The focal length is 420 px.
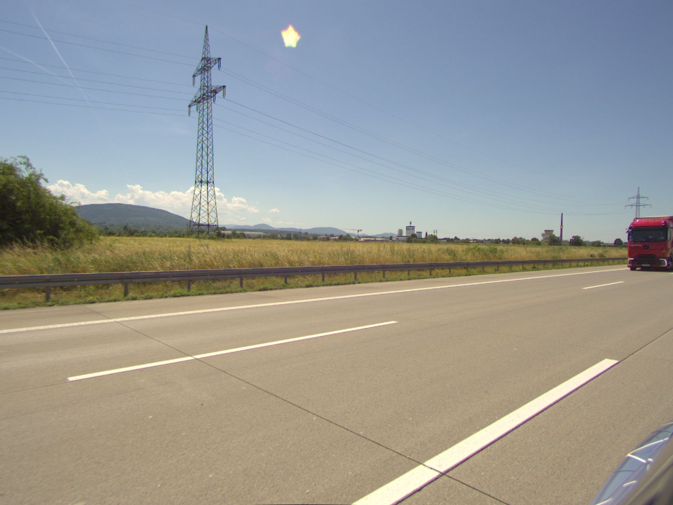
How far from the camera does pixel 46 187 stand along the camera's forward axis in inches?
726

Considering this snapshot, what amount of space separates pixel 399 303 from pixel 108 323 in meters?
6.97

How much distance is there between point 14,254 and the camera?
43.0ft

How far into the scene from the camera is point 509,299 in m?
12.3

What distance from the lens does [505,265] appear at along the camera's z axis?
3333 centimetres

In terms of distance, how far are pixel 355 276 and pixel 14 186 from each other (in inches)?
581

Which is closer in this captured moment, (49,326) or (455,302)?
(49,326)

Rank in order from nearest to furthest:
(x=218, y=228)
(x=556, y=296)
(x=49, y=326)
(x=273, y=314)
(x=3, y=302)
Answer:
(x=49, y=326) < (x=273, y=314) < (x=3, y=302) < (x=556, y=296) < (x=218, y=228)

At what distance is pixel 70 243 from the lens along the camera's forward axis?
17.5 meters

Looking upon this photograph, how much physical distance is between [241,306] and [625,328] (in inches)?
316

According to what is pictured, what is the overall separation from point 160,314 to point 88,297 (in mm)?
5281

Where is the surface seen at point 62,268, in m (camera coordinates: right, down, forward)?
(-8.75, 0.50, 12.74)

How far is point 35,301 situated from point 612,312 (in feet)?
45.9

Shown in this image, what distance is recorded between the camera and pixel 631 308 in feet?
35.4

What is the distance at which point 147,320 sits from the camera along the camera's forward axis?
8.22 m

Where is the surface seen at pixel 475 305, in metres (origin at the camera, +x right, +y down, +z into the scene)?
(3.52, 1.31, 10.99)

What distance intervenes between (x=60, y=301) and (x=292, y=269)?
8072 millimetres

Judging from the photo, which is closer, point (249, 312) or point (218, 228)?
point (249, 312)

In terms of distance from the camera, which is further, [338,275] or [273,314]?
[338,275]

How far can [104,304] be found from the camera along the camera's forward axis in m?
10.3

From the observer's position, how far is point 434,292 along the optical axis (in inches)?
555

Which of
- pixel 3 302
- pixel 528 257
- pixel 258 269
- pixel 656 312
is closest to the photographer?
pixel 656 312

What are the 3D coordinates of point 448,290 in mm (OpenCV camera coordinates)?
(3904, 1268, 14993)
